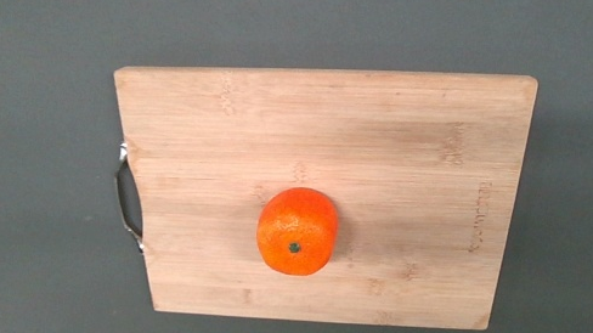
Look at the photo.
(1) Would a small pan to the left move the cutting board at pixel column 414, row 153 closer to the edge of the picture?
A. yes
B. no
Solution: A. yes
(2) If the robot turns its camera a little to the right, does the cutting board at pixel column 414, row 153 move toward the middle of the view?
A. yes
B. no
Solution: A. yes
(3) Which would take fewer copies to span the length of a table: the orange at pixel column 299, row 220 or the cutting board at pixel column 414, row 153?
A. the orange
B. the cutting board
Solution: B. the cutting board
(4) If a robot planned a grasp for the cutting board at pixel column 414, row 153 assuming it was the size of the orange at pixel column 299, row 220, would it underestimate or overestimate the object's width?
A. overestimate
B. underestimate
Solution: B. underestimate
